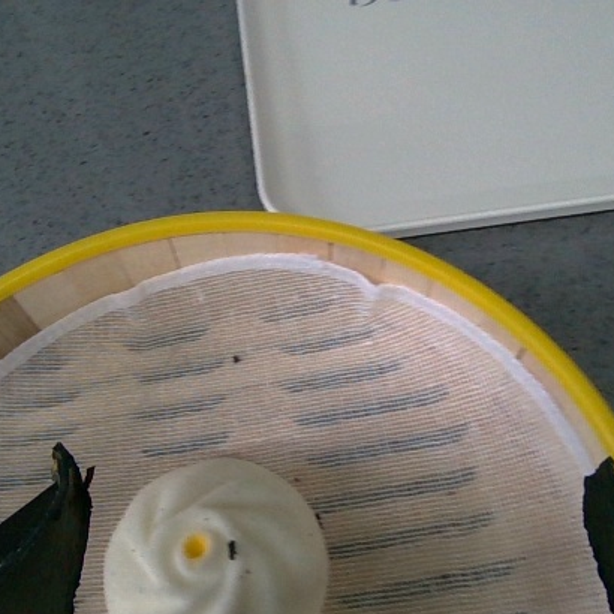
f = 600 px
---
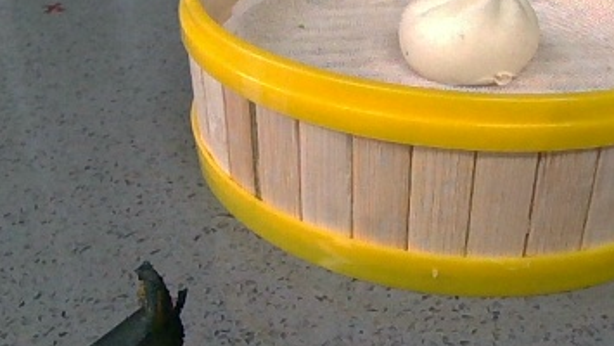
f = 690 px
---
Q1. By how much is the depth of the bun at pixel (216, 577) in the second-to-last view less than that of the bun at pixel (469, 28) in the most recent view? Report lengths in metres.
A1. 0.14 m

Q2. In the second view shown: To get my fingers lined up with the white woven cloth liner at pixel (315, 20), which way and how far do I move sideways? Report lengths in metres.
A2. Left by 0.05 m

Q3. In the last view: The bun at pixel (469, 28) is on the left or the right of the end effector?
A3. Right

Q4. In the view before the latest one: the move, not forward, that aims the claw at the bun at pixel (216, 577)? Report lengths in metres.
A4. Left by 0.02 m / down by 0.04 m

